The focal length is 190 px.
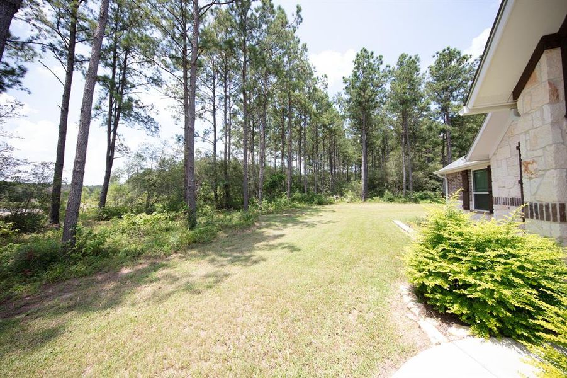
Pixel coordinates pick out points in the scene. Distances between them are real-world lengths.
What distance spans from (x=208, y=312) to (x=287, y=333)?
1.23 meters

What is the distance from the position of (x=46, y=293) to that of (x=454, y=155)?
31.7m

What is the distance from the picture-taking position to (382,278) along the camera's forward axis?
359 centimetres

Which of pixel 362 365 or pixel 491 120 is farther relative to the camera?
pixel 491 120

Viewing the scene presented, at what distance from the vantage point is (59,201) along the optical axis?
8344 mm

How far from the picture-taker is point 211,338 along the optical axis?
2.29 meters

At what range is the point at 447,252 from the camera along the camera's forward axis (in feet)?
8.76

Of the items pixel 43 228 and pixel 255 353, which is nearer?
pixel 255 353

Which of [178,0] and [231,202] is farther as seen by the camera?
[231,202]

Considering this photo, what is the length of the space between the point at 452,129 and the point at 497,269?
896 inches

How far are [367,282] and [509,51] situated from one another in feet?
14.8

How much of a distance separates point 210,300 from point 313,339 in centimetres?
175

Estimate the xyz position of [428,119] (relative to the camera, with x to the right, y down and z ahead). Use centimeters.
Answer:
(1510, -725, 2002)

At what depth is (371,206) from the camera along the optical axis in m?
16.5

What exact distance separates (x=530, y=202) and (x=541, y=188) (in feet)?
1.07

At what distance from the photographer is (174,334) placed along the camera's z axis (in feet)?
7.73

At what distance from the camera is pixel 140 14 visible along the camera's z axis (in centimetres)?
898

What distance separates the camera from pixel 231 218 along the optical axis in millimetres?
9617

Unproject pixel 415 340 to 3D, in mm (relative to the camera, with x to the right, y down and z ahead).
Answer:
(1458, 1678, 2127)

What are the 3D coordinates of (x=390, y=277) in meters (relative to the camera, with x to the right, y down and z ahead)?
(2.01, 1.66, 3.60)

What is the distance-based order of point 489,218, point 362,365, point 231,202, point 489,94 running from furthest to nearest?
point 231,202 > point 489,218 > point 489,94 > point 362,365

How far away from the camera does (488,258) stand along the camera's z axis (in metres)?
2.26

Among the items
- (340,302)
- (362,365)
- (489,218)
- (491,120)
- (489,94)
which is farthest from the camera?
(489,218)
